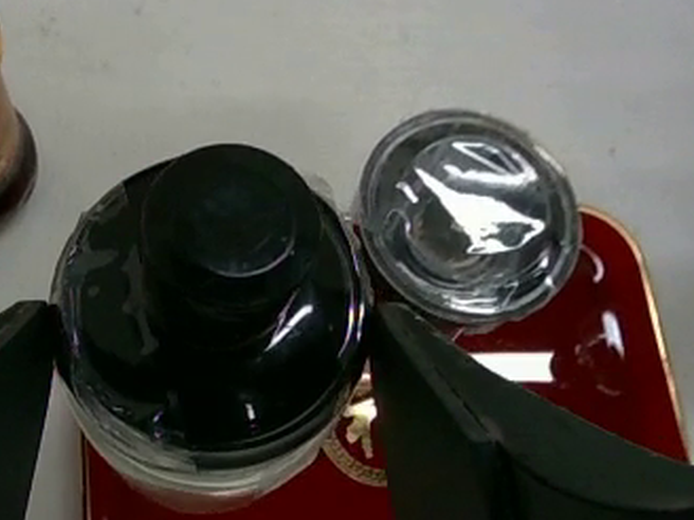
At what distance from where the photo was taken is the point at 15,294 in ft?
1.067

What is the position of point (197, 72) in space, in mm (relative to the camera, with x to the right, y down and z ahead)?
(-69, -87, 374)

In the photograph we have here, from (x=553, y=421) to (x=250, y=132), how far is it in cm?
29.5

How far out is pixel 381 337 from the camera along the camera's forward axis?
140 millimetres

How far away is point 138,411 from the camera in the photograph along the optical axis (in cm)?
13.1

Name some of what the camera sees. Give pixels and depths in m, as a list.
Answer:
- black-capped white bottle [208,294]: 0.109 m

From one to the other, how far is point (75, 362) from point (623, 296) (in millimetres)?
289

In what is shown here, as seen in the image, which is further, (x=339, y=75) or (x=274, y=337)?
(x=339, y=75)

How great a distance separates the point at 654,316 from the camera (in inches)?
14.37

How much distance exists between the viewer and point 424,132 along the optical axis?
0.774ft

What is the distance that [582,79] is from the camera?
420mm

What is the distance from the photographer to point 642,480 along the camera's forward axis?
0.241 feet

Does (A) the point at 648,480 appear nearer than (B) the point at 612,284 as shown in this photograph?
Yes

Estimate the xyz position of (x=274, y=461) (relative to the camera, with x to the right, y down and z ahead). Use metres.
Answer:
(-0.013, 0.035, 0.143)

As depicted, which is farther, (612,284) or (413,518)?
(612,284)

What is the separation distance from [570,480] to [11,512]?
0.281ft

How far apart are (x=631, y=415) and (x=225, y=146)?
29.5cm

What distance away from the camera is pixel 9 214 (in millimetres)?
321
